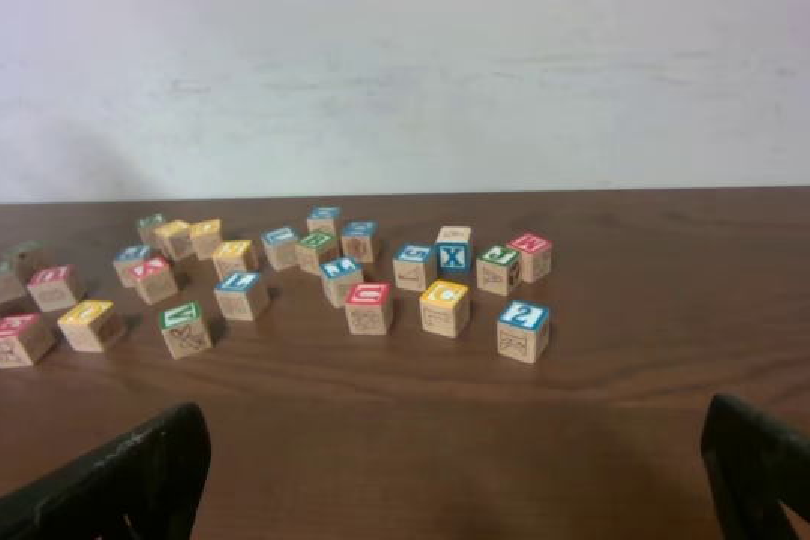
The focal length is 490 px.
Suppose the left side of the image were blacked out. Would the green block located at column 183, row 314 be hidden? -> Yes
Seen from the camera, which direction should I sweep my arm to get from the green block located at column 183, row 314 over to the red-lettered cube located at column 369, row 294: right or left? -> Right
